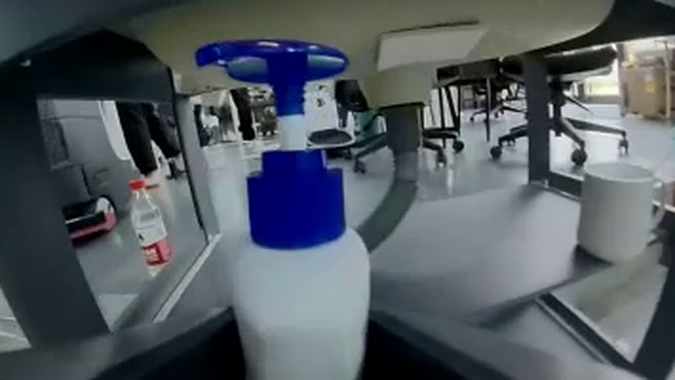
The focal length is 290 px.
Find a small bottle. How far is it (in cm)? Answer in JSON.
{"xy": [147, 215], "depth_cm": 55.0}
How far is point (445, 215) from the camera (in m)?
0.438
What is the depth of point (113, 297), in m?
0.523
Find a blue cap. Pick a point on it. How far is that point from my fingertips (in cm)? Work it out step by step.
Where the fingertips would meet: pixel (286, 307), depth ≈ 10.7 cm
Blue cap: pixel (293, 196), depth ≈ 7.6 cm
Ahead = object depth - fingertip depth = 7.6 - 10.7 = -3.1 cm
Right of the fingertips ≈ 0.4 cm
Down from the fingertips ≈ -4.7 cm
Total distance = sqrt(ahead^2 + right^2 + down^2) = sqrt((-3.1)^2 + 0.4^2 + (-4.7)^2) = 5.6 cm
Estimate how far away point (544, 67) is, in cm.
39.0
